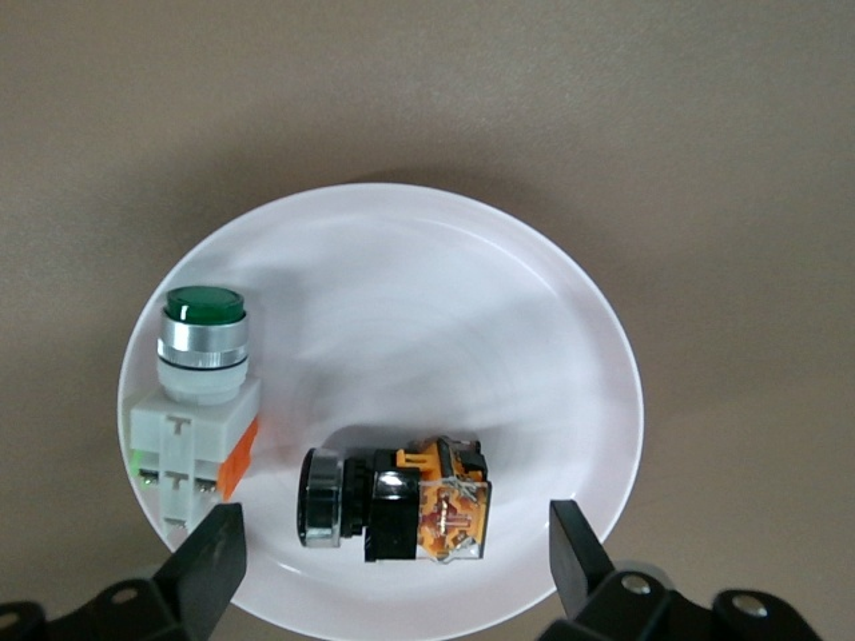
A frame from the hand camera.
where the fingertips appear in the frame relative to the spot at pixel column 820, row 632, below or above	above
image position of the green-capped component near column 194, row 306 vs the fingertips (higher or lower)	higher
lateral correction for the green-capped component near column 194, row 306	left
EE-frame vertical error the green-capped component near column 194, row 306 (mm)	up 65
